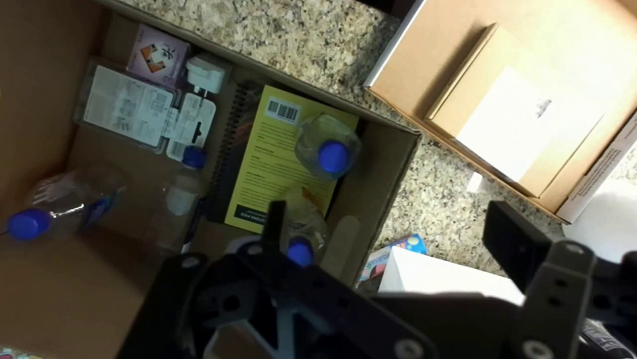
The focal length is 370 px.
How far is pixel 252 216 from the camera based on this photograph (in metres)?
0.535

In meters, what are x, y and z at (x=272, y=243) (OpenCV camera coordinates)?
(-0.016, 0.021, 0.122)

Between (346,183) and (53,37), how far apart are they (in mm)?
384

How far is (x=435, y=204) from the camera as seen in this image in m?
0.606

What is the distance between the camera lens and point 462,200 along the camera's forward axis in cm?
60.8

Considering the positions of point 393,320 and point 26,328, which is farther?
point 26,328

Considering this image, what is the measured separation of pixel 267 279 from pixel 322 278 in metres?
0.016

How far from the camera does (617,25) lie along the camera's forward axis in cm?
55.4

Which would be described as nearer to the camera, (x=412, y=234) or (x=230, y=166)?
(x=230, y=166)

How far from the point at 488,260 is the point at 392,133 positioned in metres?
0.391

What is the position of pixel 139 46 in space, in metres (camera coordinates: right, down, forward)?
(-0.225, -0.166, 0.452)

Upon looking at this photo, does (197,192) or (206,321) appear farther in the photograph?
(197,192)

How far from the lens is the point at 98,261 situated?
19.00 inches

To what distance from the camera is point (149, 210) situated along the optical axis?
0.562 m

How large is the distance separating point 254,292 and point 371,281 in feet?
1.705

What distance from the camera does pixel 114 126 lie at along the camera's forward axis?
50.8 cm

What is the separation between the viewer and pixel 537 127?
56.3 centimetres

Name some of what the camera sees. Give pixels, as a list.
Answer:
- small clear plastic bottles [329, 147]
